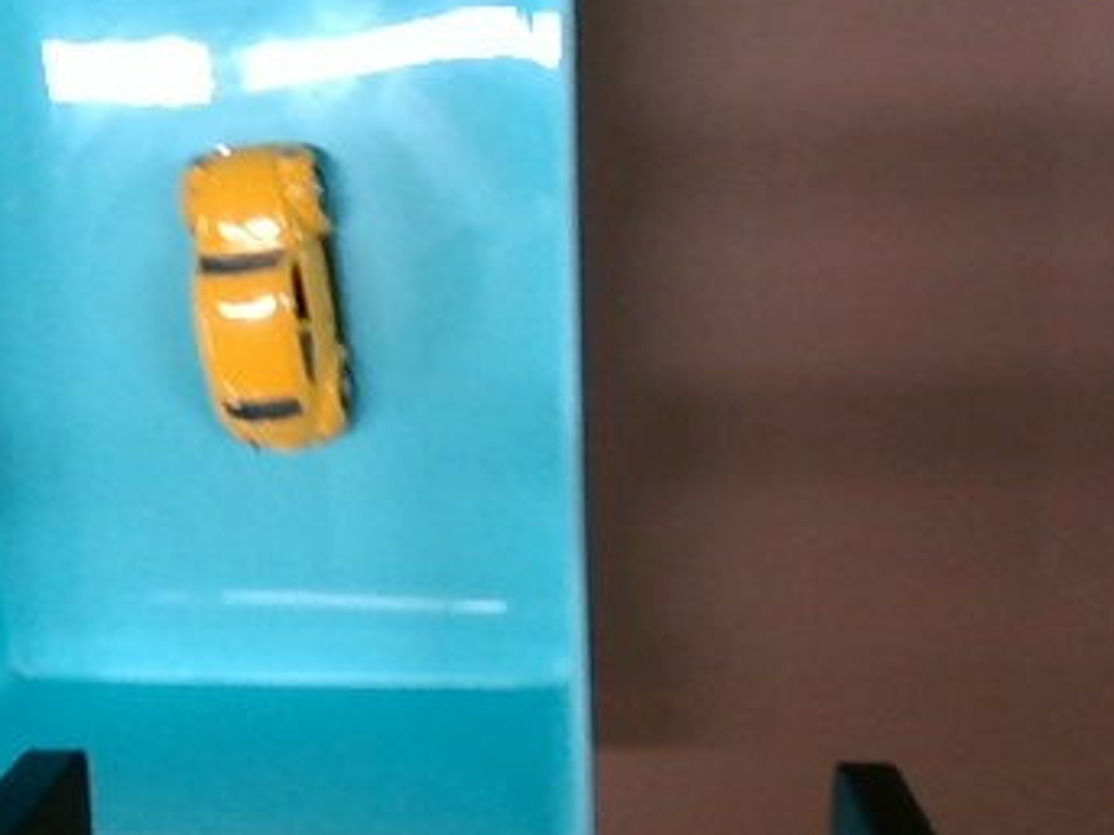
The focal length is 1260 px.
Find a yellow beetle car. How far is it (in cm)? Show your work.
Location: (277, 368)
Edges: (245, 147), (285, 450)
Apparent span = sqrt((285 - 245)^2 + (450 - 147)^2) = 306 px
True span: about 10.5 cm
Distance = focal length * true span / apparent span = 1260 * 10.5 / 306 = 43.2 cm
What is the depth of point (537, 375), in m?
0.451
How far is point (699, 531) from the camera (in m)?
0.457
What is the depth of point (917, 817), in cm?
13.5
